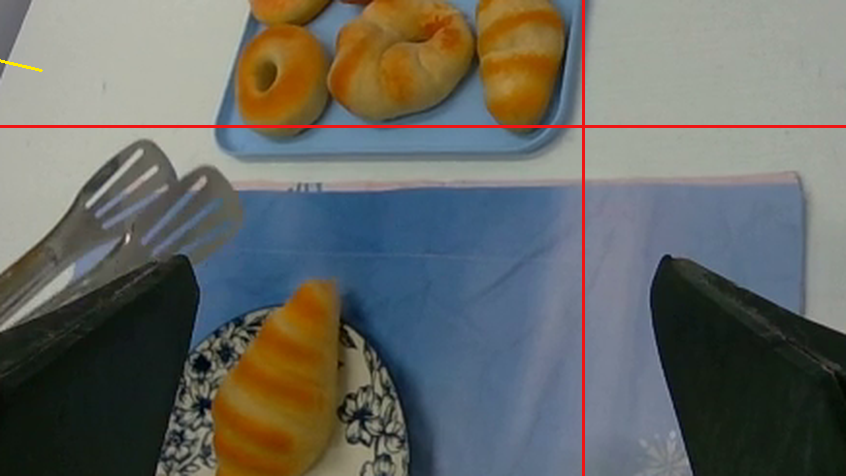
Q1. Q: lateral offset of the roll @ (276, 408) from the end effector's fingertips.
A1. 8.4 cm to the left.

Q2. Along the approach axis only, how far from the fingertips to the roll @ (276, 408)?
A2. Approximately 10.3 cm.

